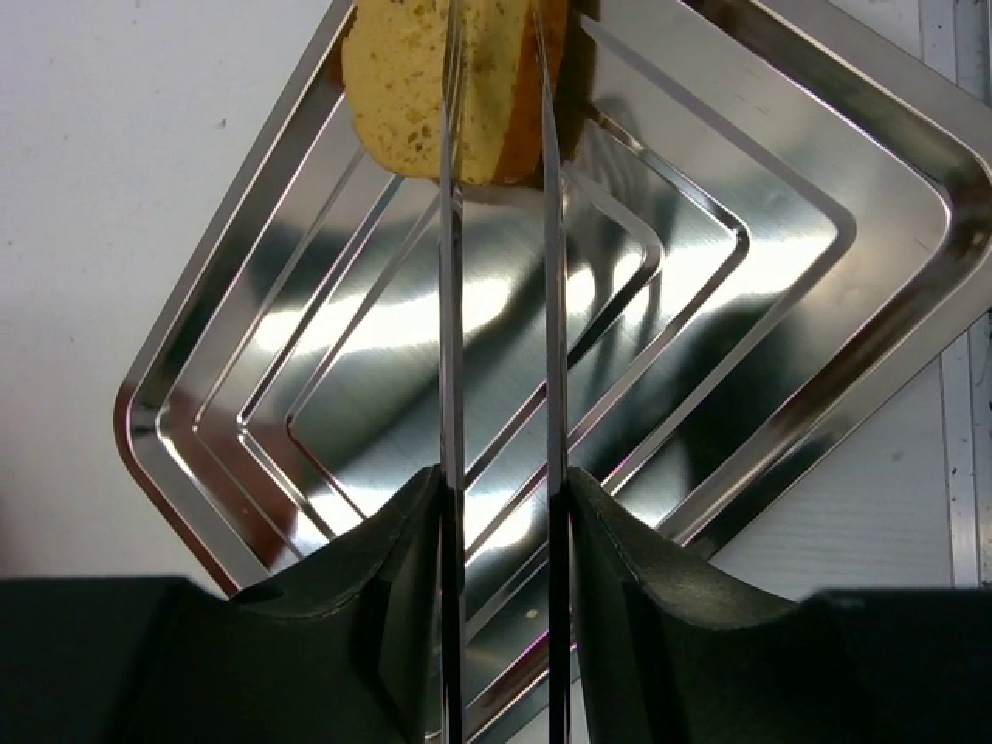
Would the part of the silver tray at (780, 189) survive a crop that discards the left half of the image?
yes

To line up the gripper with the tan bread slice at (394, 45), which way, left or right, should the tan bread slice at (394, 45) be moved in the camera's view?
right

